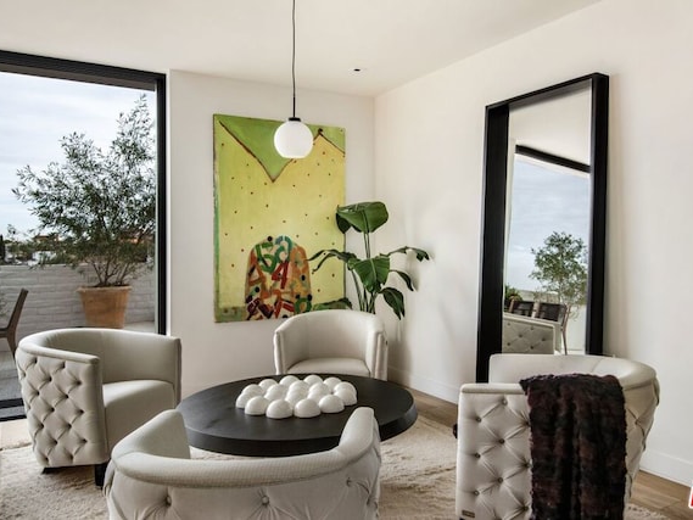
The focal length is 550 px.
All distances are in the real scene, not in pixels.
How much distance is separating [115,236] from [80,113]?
3.14 ft

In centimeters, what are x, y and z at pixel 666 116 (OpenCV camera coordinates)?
(168, -75, 284)

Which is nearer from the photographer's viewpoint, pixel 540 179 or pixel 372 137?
pixel 540 179

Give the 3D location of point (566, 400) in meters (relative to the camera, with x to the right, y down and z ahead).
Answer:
(0.76, 0.48, 1.88)

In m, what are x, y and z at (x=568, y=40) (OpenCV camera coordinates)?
(1.37, -1.35, 3.35)

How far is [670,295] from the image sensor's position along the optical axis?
9.28 ft

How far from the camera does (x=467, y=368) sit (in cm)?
420

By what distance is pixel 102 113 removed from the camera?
4279 millimetres

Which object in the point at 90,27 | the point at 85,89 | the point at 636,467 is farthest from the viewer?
the point at 85,89

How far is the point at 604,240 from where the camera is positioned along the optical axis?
313 cm

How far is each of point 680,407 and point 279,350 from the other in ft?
7.63

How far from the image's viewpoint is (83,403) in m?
2.78

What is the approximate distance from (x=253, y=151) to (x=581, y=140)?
8.68 feet

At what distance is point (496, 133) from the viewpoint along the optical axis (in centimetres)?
390

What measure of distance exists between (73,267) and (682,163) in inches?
160

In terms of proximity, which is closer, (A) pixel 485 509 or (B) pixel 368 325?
(A) pixel 485 509

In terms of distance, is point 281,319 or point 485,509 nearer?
point 485,509

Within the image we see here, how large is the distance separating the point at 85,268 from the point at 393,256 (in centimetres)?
256

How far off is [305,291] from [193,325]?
3.34ft

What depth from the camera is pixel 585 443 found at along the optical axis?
71.4 inches

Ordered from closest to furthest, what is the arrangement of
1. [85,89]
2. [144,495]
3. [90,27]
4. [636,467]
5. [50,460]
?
[144,495]
[636,467]
[50,460]
[90,27]
[85,89]

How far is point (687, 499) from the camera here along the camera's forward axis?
2.62 metres

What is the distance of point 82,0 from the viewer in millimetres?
3162
